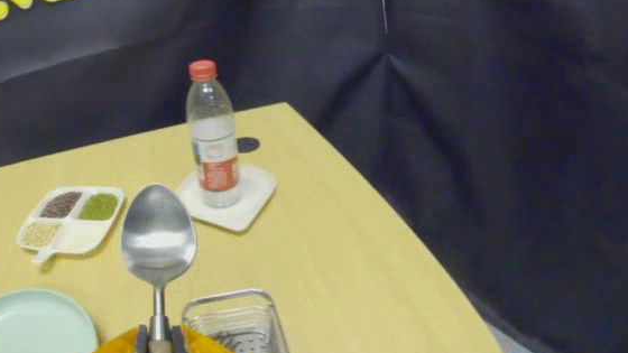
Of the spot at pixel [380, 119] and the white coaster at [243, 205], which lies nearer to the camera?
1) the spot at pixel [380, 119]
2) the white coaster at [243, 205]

2

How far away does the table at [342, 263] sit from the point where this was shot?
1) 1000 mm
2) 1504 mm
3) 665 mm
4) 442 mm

4

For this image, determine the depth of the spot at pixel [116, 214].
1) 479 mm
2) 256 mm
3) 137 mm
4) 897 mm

1

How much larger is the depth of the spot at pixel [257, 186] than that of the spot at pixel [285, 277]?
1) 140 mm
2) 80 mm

1

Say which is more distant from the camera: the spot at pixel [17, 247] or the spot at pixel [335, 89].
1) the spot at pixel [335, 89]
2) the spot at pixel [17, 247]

1

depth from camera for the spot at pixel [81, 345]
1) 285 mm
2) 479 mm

1

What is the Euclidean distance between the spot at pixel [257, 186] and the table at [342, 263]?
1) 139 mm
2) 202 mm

2

